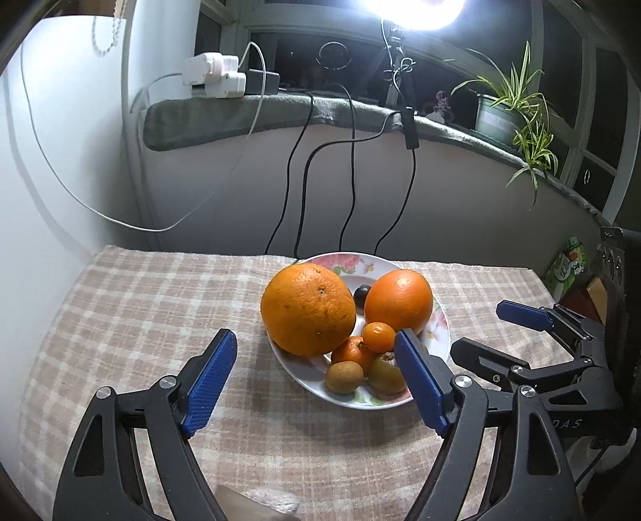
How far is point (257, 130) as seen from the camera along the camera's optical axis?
32.9 centimetres

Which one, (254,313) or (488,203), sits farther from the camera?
(488,203)

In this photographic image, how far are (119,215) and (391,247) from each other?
53.8 centimetres

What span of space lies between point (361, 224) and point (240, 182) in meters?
0.233

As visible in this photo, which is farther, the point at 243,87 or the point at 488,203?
the point at 488,203

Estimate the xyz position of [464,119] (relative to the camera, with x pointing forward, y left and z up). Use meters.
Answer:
(0.838, -0.688, 0.680)

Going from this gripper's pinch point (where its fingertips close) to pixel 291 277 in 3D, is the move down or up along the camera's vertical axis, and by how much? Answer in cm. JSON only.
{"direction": "up", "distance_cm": 2.6}

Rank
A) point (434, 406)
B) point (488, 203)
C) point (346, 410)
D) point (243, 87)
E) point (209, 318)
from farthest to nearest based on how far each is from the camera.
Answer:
point (488, 203) > point (243, 87) > point (209, 318) > point (346, 410) > point (434, 406)

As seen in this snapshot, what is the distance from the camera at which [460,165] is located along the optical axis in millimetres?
374

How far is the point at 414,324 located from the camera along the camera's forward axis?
0.192 m

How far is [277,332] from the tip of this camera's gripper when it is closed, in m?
0.049

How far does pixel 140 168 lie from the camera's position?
1.130 ft

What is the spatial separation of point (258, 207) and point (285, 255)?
0.374 ft

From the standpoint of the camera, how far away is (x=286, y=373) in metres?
0.202

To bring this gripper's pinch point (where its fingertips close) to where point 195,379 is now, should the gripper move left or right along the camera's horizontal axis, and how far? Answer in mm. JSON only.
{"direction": "left", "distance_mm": 43}

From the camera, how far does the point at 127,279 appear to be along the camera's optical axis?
251 mm

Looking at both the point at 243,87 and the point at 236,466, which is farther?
the point at 243,87

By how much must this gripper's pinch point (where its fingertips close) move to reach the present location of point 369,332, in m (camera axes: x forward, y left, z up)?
(0.051, -0.041, -0.016)

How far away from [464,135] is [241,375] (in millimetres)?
494

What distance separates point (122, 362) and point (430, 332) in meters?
0.309

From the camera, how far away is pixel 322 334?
167 mm

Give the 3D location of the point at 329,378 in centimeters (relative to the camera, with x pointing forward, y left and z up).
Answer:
(16.1, -0.9, -7.9)

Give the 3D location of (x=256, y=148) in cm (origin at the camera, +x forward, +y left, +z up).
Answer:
(35.1, 9.5, 18.7)

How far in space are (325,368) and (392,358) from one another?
0.057m

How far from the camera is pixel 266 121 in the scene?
0.322 meters

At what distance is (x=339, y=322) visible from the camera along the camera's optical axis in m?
0.172

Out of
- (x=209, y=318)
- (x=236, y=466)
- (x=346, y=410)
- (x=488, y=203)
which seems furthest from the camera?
(x=488, y=203)
